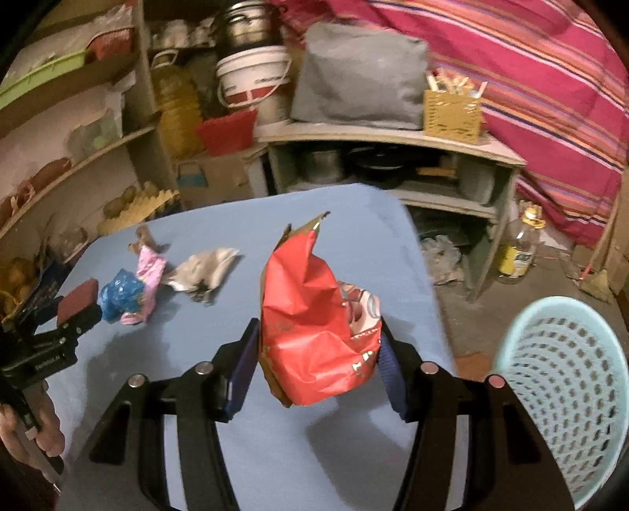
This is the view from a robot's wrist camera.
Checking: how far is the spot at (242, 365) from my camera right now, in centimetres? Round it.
8 centimetres
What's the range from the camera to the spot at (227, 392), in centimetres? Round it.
7 centimetres
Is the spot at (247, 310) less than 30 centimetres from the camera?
yes
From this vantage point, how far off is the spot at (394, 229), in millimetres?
341 millimetres
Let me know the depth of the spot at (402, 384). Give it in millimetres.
71 millimetres
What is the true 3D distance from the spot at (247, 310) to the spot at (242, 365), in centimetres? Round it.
18 centimetres
